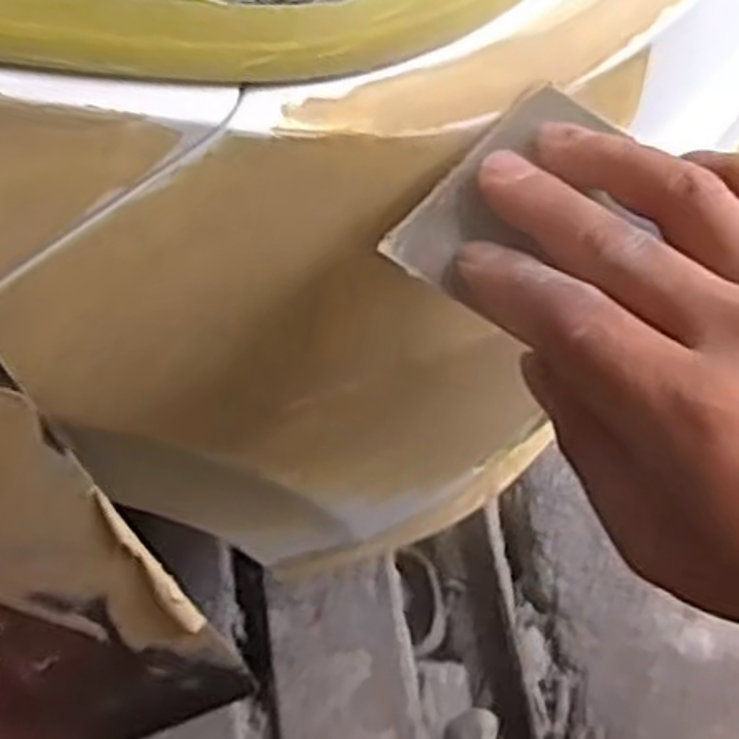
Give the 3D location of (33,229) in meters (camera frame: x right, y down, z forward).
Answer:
(-0.087, -0.037, 0.269)

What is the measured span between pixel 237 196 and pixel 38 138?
0.060 metres

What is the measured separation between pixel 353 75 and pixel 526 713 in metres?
0.635

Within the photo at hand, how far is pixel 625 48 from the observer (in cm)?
32.6

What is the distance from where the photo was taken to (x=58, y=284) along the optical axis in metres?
0.286

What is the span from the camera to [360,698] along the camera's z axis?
2.635 ft

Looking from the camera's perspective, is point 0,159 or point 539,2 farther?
point 539,2

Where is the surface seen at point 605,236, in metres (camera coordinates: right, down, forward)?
(0.060, -0.035, 0.267)

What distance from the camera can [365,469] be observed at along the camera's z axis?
46.9 centimetres

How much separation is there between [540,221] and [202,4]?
104mm

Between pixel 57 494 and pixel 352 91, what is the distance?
0.133 m

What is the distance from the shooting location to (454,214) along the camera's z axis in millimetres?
300

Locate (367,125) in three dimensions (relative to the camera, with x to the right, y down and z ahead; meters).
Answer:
(-0.001, -0.069, 0.290)

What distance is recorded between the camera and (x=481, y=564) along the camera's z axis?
2.804ft

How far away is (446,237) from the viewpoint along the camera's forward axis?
29.7 centimetres

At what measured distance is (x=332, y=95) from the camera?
28.5 cm

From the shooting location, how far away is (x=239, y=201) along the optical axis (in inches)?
11.59

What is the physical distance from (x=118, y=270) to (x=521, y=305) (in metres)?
0.112

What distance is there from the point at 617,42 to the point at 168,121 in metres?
0.148
